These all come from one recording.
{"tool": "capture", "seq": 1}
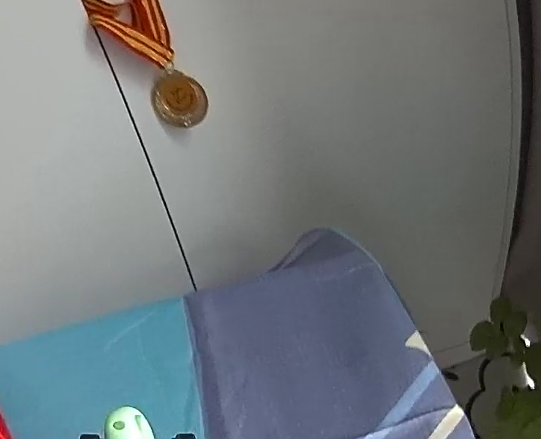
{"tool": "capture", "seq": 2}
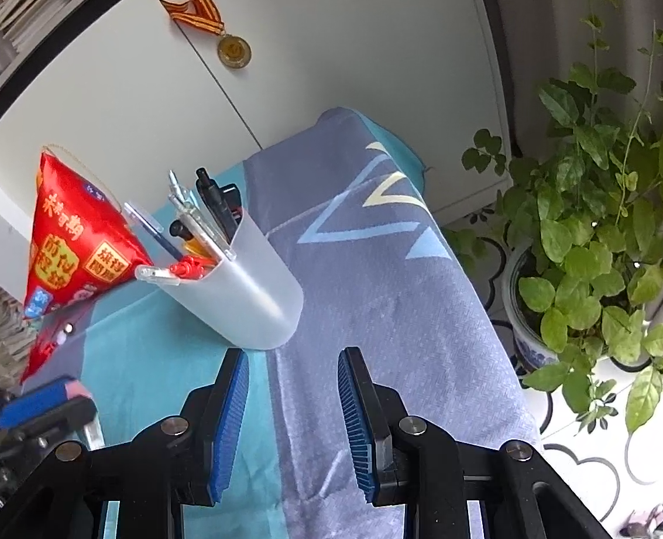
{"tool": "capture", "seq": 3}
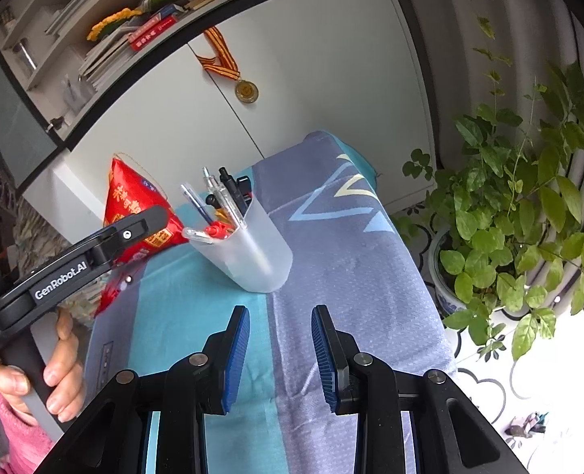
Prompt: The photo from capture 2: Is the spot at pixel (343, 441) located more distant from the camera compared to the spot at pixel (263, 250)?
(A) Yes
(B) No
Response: (B) No

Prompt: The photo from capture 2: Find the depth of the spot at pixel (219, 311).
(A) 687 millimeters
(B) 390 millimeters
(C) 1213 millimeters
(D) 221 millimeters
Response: (D) 221 millimeters

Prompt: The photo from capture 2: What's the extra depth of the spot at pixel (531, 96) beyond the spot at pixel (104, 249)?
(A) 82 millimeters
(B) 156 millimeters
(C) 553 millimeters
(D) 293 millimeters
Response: (D) 293 millimeters

